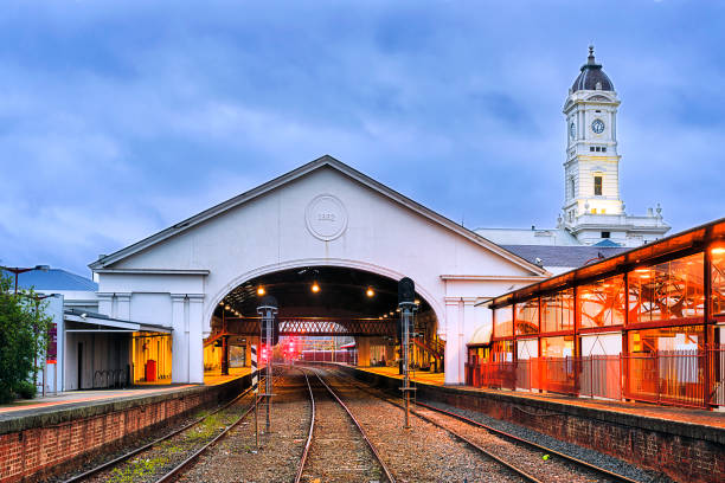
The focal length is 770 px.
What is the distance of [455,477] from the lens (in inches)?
476

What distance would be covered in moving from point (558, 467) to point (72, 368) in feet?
56.0

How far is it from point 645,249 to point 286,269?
16.5 m

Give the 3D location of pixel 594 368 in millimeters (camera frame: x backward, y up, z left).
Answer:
(-18891, -3126, -5685)

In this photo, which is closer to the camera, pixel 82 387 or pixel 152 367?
pixel 82 387

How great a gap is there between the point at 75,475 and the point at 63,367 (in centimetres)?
1136

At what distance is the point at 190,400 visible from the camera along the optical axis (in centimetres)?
2395

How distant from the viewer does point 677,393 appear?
50.3 feet

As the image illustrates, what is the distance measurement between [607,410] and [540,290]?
10.2m

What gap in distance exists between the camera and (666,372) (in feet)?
51.5

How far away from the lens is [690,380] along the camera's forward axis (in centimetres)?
1484

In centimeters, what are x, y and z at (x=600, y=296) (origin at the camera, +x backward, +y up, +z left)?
(-2005, -143, -619)

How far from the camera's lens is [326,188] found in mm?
30875

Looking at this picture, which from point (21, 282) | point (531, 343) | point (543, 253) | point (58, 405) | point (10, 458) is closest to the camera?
point (10, 458)

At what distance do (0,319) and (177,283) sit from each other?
12.0m

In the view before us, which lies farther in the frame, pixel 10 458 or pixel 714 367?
pixel 714 367

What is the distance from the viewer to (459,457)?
14141 mm

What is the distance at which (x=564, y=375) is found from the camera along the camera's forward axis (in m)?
21.1

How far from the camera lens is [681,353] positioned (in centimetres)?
1508

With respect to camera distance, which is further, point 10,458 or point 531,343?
point 531,343

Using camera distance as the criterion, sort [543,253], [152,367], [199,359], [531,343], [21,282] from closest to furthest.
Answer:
[531,343]
[199,359]
[152,367]
[21,282]
[543,253]

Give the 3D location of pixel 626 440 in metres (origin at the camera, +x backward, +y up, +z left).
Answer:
(-12.89, -3.34, -4.42)

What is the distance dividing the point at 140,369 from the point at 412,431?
20126mm
